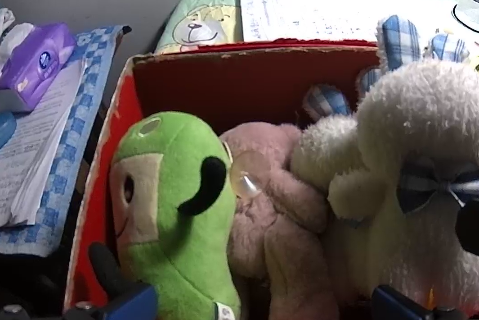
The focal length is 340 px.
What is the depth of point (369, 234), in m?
0.158
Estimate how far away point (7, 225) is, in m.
0.295
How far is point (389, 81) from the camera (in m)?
0.130
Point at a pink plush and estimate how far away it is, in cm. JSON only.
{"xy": [275, 242], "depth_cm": 18.3}
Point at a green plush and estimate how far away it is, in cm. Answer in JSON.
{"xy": [172, 195], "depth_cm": 15.3}
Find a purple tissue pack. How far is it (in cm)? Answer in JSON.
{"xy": [35, 63], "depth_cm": 36.9}
